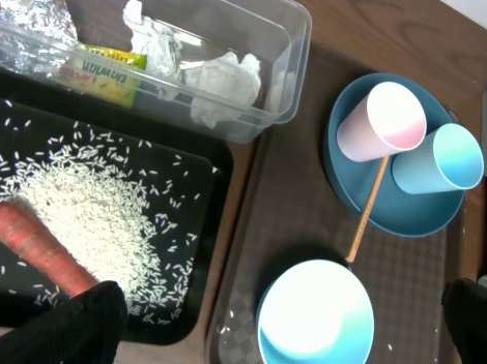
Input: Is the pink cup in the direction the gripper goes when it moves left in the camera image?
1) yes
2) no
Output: 2
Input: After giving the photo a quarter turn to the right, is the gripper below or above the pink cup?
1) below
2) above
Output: 2
